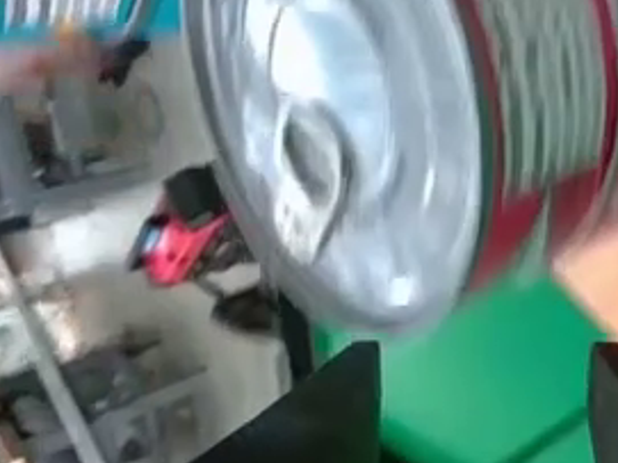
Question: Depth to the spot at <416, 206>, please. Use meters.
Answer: 0.099 meters.

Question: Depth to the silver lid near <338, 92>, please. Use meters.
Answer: 0.105 meters.

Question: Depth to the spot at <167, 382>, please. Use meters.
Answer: 3.835 meters.

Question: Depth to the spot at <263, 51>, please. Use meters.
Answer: 0.116 meters.

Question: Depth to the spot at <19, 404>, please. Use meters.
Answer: 3.373 meters.

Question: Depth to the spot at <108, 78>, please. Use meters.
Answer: 3.014 meters.

